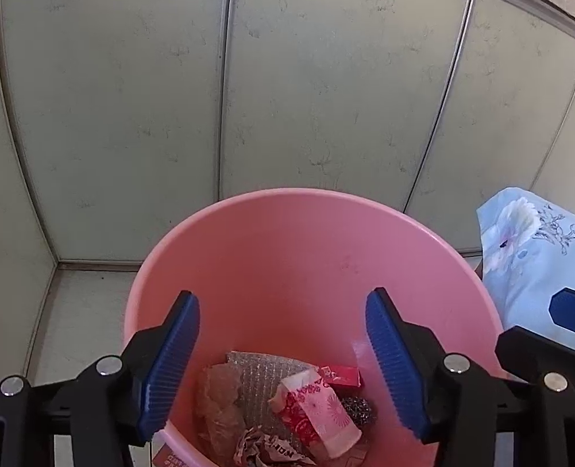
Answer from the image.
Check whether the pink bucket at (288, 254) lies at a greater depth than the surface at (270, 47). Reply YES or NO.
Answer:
NO
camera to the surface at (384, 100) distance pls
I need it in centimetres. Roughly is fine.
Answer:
56 centimetres or so.
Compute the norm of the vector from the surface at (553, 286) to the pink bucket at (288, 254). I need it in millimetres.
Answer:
Around 230 millimetres.
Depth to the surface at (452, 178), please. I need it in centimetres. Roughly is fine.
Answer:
Around 71 centimetres.
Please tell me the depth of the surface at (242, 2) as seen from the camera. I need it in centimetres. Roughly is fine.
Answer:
42 centimetres.
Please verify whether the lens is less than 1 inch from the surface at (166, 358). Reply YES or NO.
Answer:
NO
